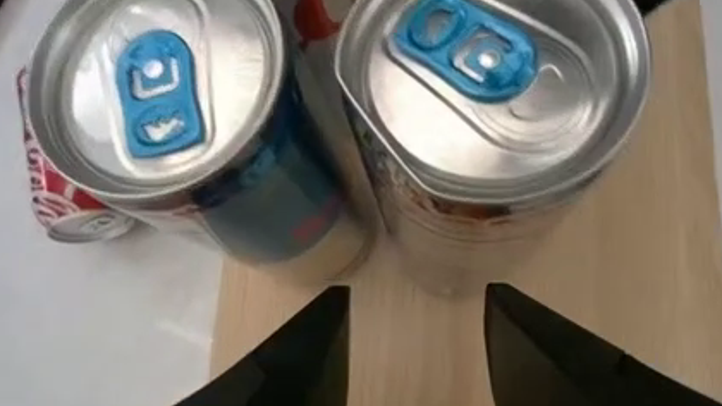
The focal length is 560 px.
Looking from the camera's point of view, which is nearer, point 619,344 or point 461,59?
point 461,59

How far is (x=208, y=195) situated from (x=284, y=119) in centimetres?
2.0

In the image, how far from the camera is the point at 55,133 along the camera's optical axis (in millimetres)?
106

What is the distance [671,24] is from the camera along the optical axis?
23.1 centimetres

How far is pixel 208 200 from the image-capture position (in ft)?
0.340

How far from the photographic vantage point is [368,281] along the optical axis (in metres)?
0.223

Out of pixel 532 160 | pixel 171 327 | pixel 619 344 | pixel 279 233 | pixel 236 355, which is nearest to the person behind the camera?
pixel 532 160

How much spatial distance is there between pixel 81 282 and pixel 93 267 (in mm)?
14

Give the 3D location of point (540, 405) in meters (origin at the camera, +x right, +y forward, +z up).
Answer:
(0.025, 0.077, -0.028)

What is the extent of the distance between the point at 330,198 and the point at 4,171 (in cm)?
39.2

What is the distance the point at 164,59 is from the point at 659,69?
0.202 m

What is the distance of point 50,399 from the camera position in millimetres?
380

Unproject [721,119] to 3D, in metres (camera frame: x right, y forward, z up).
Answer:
(0.236, 0.362, 0.055)

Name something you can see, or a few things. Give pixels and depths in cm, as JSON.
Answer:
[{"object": "shelf", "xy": [427, 360], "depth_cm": 21.1}]

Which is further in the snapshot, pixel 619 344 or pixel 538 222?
pixel 619 344

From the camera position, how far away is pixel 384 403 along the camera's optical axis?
209 mm

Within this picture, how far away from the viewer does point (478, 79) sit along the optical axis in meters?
0.094

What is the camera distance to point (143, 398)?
1.217 feet
